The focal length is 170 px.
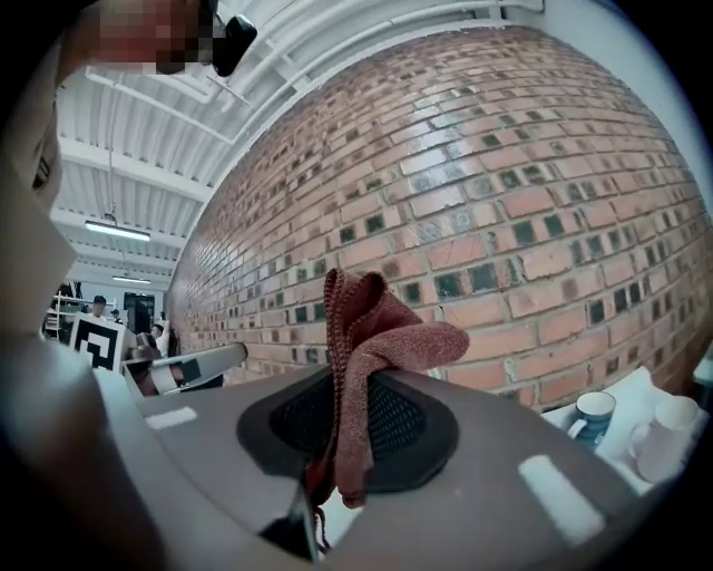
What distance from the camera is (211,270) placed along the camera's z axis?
989mm

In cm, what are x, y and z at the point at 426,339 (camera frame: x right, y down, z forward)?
(4.5, 3.6, 9.8)

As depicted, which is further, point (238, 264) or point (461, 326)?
point (238, 264)

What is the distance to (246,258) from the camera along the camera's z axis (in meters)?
0.698

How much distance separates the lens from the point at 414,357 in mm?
95

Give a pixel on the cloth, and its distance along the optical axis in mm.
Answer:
(368, 357), 94 mm

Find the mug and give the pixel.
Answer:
(589, 414)

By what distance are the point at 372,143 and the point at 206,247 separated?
4.954 feet

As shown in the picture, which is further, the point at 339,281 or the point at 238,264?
the point at 238,264

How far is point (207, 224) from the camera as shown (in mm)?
1244

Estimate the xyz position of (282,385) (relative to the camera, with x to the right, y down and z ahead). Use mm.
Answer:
(-35, 50, 71)

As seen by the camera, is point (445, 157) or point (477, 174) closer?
point (477, 174)

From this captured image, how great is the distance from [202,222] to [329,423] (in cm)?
226.7

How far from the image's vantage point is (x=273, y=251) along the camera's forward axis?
0.588 meters

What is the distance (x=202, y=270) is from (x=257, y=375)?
1.168 metres

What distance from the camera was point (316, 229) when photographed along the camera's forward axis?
0.486 meters

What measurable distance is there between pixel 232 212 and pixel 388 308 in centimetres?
122.3

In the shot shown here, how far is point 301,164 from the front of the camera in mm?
579

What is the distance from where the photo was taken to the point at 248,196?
788 millimetres
